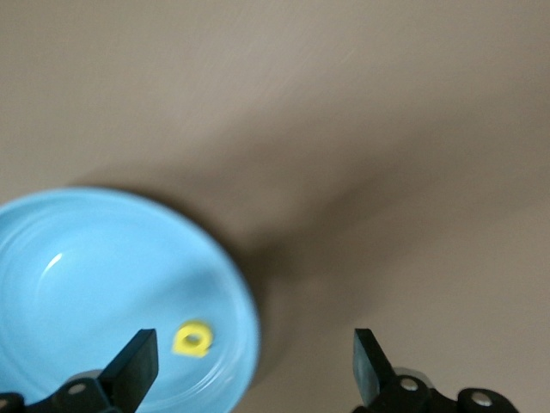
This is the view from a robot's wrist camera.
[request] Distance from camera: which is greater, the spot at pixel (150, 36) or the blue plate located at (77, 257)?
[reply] The blue plate located at (77, 257) is further.
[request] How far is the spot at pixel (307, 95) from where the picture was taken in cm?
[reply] Close to 19.5cm.
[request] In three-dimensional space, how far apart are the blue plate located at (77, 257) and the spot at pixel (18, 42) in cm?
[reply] roughly 12.9cm
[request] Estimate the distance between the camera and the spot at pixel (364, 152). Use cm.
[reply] About 20.4cm from the camera.
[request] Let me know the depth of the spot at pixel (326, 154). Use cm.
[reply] Approximately 20.4cm.
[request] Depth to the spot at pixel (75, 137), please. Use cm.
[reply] The spot at pixel (75, 137) sits about 20.0cm away.
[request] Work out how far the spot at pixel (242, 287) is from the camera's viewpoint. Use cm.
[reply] Estimated at 20.5cm.
